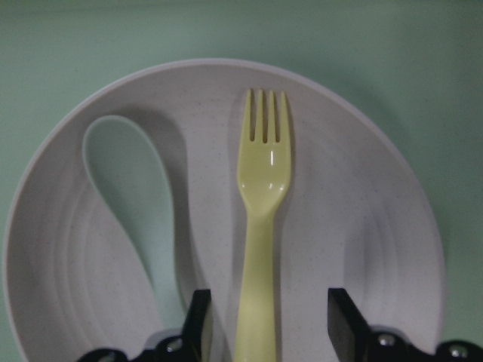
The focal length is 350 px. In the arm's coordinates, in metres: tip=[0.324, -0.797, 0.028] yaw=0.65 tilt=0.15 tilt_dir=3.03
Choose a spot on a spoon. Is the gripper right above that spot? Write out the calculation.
Spoon: at (124, 173)
Spot straight below the gripper: (270, 301)
Error right in the image ≈ -0.068 m
Error up in the image ≈ 0.063 m
Image right, in the arm's axes = (cos(yaw), sin(yaw)) = (cos(0.65), sin(0.65)) = (0.796, 0.605)
Image up, in the arm's axes = (-sin(yaw), cos(yaw)) = (-0.605, 0.796)
Move = error right · image right + error up · image up = -0.068 · (0.796, 0.605) + 0.063 · (-0.605, 0.796) = (-0.092, 0.009) m
Goal = tip + move = (0.324, -0.797) + (-0.092, 0.009) = (0.232, -0.788) m
Length of the move = √((-0.092)² + 0.009²) = 0.092 m
Lined up (within 0.02 m)? 0.092 ≥ 0.02, so no
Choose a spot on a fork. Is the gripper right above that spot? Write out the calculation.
Fork: at (264, 167)
Spot straight below the gripper: (270, 301)
Error right in the image ≈ -0.001 m
Error up in the image ≈ 0.065 m
Image right, in the arm's axes = (cos(yaw), sin(yaw)) = (cos(0.65), sin(0.65)) = (0.796, 0.605)
Image up, in the arm's axes = (-sin(yaw), cos(yaw)) = (-0.605, 0.796)
Move = error right · image right + error up · image up = -0.001 · (0.796, 0.605) + 0.065 · (-0.605, 0.796) = (-0.040, 0.051) m
Goal = tip + move = (0.324, -0.797) + (-0.040, 0.051) = (0.284, -0.746) m
Length of the move = √((-0.040)² + 0.051²) = 0.065 m
Lined up (within 0.02 m)? 0.065 ≥ 0.02, so no
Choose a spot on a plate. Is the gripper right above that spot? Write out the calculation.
Plate: at (362, 227)
Spot straight below the gripper: (270, 301)
Error right in the image ≈ 0.044 m
Error up in the image ≈ 0.035 m
Image right, in the arm's axes = (cos(yaw), sin(yaw)) = (cos(0.65), sin(0.65)) = (0.796, 0.605)
Image up, in the arm's axes = (-sin(yaw), cos(yaw)) = (-0.605, 0.796)
Move = error right · image right + error up · image up = 0.044 · (0.796, 0.605) + 0.035 · (-0.605, 0.796) = (0.014, 0.054) m
Goal = tip + move = (0.324, -0.797) + (0.014, 0.054) = (0.338, -0.743) m
Length of the move = √(0.014² + 0.054²) = 0.056 m
Lined up (within 0.02 m)? 0.056 ≥ 0.02, so no
